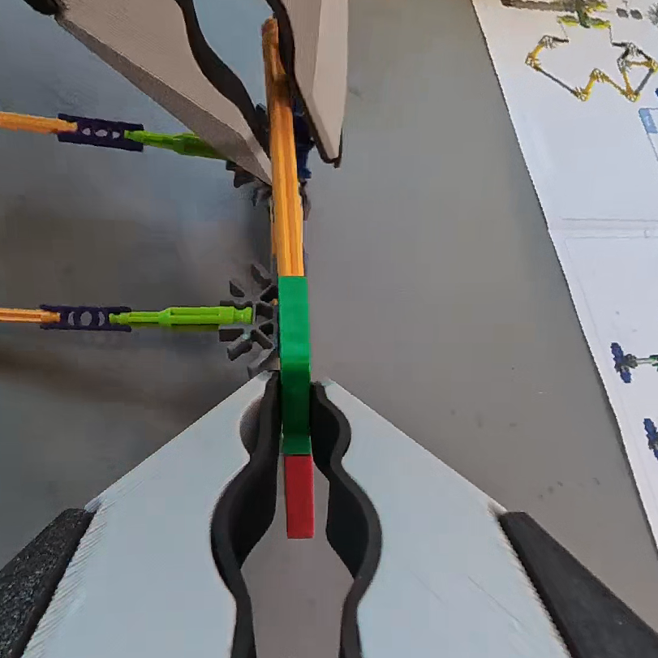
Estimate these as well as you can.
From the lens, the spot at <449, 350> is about 9.1 in away.
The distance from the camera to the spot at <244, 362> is 8.0 in.
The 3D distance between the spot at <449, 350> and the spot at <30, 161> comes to 5.8 in.
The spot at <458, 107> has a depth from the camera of 11.5 in.
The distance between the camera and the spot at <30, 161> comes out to 8.4 in.
